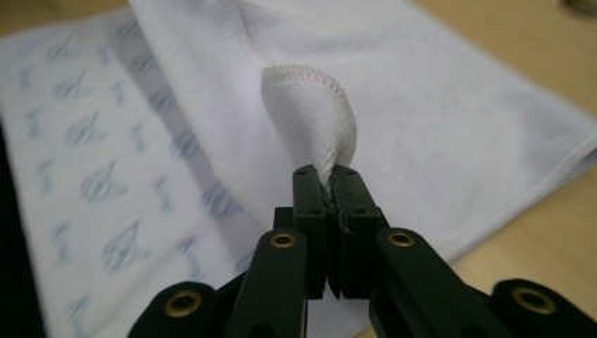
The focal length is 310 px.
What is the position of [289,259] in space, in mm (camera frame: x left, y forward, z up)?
(2, 65, -19)

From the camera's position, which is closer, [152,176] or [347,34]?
[152,176]

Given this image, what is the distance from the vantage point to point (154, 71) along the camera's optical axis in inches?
10.58

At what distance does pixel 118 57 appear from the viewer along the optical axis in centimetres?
27.9

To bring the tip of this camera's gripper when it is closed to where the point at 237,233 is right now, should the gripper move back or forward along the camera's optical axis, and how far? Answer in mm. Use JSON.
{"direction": "forward", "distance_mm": 82}

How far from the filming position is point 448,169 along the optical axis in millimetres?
219

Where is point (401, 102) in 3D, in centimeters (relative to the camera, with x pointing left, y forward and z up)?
(-8.5, 25.0, 5.5)

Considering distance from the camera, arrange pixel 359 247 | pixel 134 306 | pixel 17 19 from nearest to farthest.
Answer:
pixel 359 247, pixel 134 306, pixel 17 19

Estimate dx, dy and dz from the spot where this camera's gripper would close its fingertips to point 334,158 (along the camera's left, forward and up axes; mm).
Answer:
(-5, 4, 10)

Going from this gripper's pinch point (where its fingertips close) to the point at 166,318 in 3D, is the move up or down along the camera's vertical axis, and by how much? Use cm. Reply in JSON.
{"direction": "down", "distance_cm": 2.0}

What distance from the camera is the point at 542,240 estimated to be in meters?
0.19

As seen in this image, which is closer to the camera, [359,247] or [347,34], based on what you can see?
[359,247]

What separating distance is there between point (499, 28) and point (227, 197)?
1.042 feet

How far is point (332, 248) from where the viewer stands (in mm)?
85

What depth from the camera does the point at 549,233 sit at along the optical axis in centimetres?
19.6

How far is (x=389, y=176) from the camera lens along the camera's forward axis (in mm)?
218

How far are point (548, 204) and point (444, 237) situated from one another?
8.1cm

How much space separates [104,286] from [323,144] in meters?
0.15

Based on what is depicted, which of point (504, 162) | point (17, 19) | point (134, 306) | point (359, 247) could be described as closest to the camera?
point (359, 247)

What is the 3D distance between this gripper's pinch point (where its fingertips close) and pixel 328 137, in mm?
19

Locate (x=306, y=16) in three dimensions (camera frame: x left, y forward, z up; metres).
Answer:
(-0.008, 0.299, 0.149)

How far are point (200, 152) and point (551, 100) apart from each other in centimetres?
29.0

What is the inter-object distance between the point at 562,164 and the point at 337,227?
9.03 inches

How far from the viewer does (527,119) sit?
9.63 inches

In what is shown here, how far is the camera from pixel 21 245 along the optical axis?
0.615 ft

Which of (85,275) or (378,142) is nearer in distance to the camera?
(85,275)

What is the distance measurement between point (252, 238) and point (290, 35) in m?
0.19
